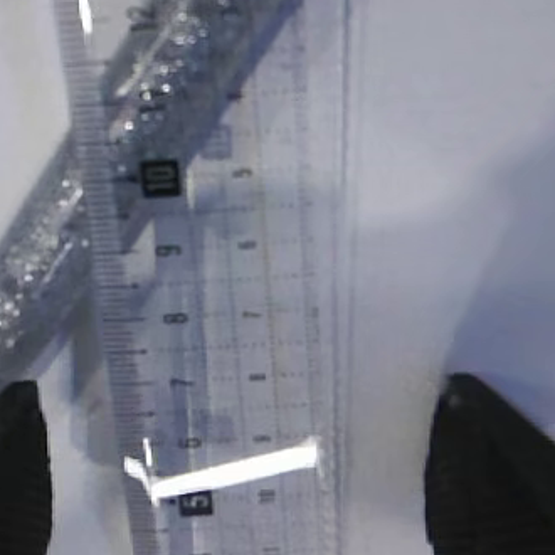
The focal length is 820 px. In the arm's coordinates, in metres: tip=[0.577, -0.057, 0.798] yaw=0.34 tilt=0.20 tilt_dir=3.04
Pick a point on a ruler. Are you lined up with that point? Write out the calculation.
Ruler: pixel (273, 414)
Spot straight below the gripper: (235, 398)
Offset right in the picture ≈ 0.005 m
Offset up in the picture ≈ -0.003 m
Picture right, in the arm's axes = (cos(yaw), sin(yaw)) = (cos(0.34), sin(0.34)) = (0.943, 0.333)
Picture up, in the arm's axes = (-sin(yaw), cos(yaw)) = (-0.333, 0.943)
Move = offset right × picture right + offset up × picture up = 0.005 × (0.943, 0.333) + (-0.003) × (-0.333, 0.943) = (0.006, -0.001) m
New position = tip + move = (0.577, -0.057) + (0.006, -0.001) = (0.583, -0.058) m
Distance to move = √(0.006² + (-0.001)²) = 0.006 m
Lined up (within 0.02 m)? 0.006 < 0.02, so yes
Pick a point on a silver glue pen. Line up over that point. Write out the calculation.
Silver glue pen: pixel (46, 248)
Spot straight below the gripper: (235, 398)
Offset right in the picture ≈ -0.027 m
Offset up in the picture ≈ 0.023 m
Picture right, in the arm's axes = (cos(yaw), sin(yaw)) = (cos(0.34), sin(0.34)) = (0.943, 0.333)
Picture up, in the arm's axes = (-sin(yaw), cos(yaw)) = (-0.333, 0.943)
Move = offset right × picture right + offset up × picture up = -0.027 × (0.943, 0.333) + 0.023 × (-0.333, 0.943) = (-0.033, 0.013) m
New position = tip + move = (0.577, -0.057) + (-0.033, 0.013) = (0.544, -0.044) m
Distance to move = √((-0.033)² + 0.013²) = 0.035 m
Lined up to begin with (within 0.02 m)? 0.035 ≥ 0.02, so no
